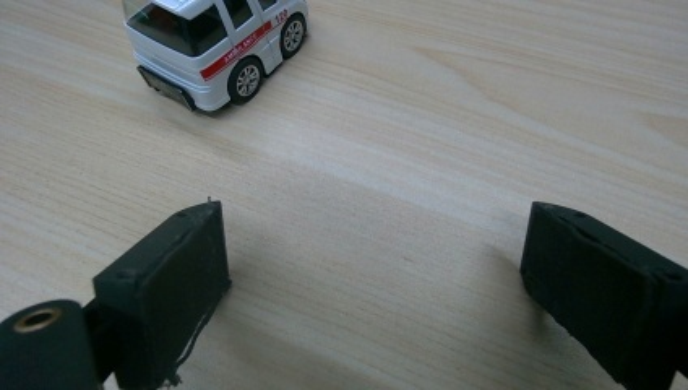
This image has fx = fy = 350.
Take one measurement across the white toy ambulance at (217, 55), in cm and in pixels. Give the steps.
Physical size ≈ 5.5 cm
Opposite edges: (135, 55), (291, 55)
Apparent size = 291 − 135 = 156 px
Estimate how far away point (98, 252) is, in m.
0.10
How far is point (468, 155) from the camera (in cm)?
12.0
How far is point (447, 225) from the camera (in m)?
0.11
